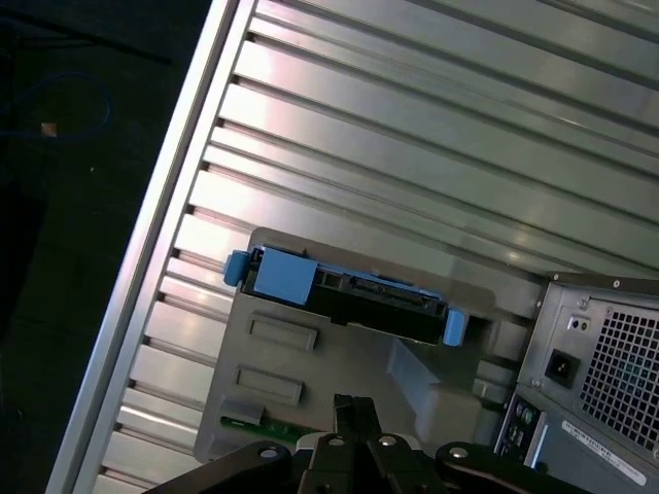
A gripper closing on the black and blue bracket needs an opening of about 1.1 in.
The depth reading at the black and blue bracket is 7.8 in.
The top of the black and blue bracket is 6.4 in above the table.
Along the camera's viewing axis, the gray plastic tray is 13.5 in out.
